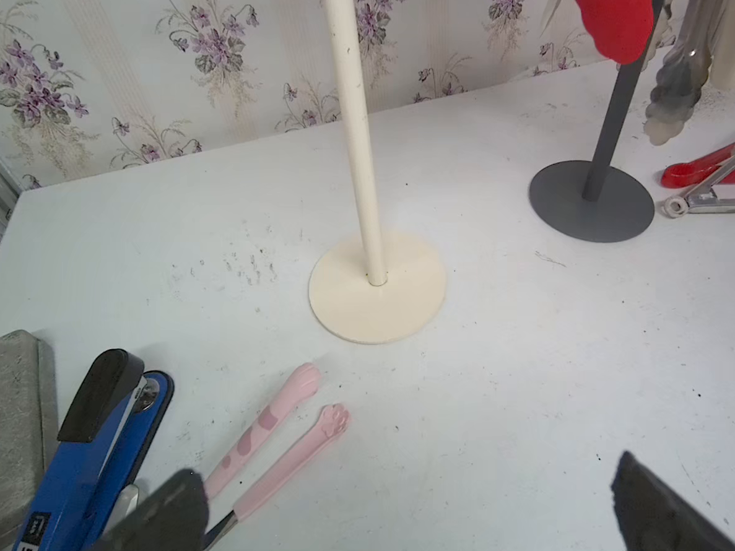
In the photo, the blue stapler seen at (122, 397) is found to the left of the gripper.
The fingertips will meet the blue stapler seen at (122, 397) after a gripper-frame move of 0.214 m left, 0.143 m down and 0.169 m forward.
